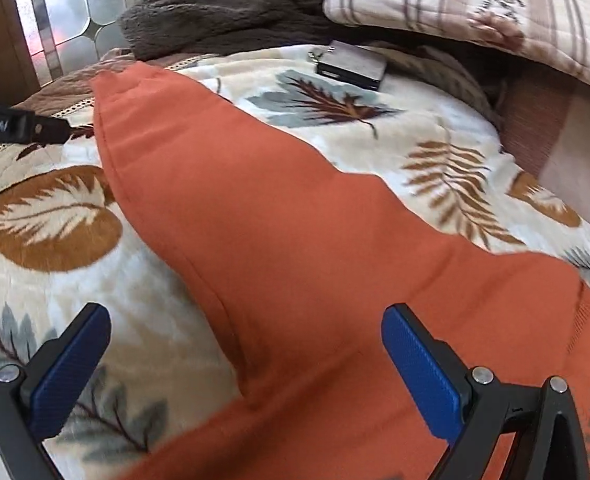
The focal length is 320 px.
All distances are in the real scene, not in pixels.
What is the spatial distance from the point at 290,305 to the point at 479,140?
1.107 ft

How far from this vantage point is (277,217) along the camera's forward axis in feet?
0.736

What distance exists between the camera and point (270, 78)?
13.71 inches

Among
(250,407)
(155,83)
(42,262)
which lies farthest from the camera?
(155,83)

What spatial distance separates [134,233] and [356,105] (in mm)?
273

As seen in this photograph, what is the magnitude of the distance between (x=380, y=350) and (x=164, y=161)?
22.0cm

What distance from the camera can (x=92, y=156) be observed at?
254 mm

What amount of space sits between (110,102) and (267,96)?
18.5 centimetres

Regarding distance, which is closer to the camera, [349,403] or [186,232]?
[349,403]

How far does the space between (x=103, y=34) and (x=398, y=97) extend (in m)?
0.736

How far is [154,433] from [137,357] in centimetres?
4.6

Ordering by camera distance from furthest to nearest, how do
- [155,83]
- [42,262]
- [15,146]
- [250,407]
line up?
[155,83], [15,146], [42,262], [250,407]

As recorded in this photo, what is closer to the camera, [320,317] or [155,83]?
[320,317]

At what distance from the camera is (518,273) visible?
0.739ft

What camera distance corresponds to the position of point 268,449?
0.442ft

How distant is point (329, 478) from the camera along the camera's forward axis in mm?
132

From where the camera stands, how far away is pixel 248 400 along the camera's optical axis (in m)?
0.145

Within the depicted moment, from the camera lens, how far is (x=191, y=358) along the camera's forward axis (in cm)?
16.5

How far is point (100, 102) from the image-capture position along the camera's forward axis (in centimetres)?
29.9

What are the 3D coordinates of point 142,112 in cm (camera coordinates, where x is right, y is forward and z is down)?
(-15.7, 28.9, -13.2)

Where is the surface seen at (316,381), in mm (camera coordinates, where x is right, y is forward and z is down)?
(13, 157, 73)

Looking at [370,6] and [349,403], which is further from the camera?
[370,6]

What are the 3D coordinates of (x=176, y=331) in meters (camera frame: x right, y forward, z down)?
(-0.067, 0.173, 0.054)
